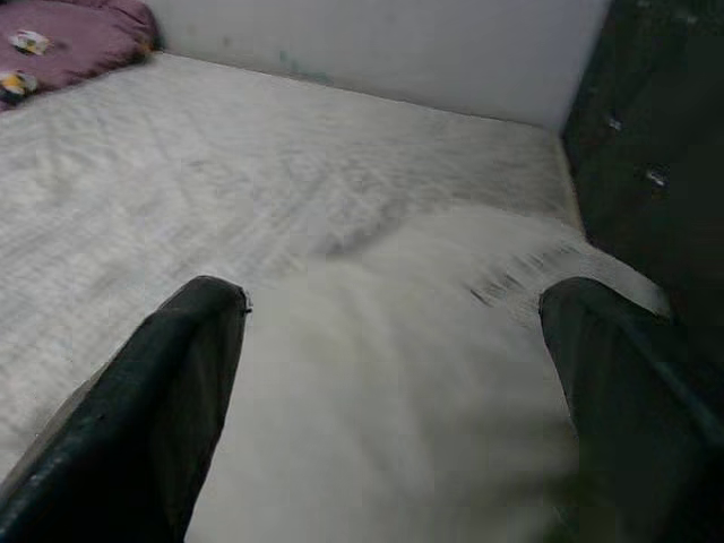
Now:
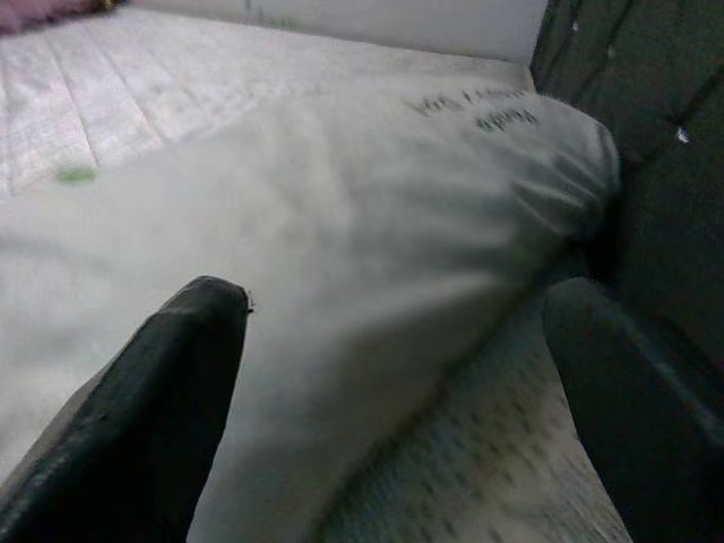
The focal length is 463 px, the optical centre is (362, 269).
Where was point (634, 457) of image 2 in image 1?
on the gripper
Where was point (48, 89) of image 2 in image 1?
[93, 165]
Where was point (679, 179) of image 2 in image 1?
out of view
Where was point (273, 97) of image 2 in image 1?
[310, 176]
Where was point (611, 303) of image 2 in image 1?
on the gripper
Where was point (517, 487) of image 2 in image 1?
out of view
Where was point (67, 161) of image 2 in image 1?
[116, 263]
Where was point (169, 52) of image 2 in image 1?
[206, 114]
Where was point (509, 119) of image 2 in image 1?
hidden
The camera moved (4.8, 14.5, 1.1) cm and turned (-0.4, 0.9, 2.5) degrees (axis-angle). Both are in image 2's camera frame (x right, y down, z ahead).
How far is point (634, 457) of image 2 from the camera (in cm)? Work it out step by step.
Match in image 1: it moves with the camera, so can't triangulate
Depth: about 7.3 cm
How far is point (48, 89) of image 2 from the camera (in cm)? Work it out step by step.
Match in image 1: (93, 165)
Lens distortion: small
Corrected for the turn = (93, 165) rotated by (0.4, -0.9, -2.5) degrees = (78, 173)
Shift in y = 173 - 89 = 84 px
Pixels from centre = 173 - 269 = -96 px
Depth = (focal length * move down - pixels from centre * move ahead) / shift = (463 * 14.5 - (-96) * 1.1) / 84 = (6713.5 - (-105.6)) / 84 = 6819.1 / 84 = 81.2 cm
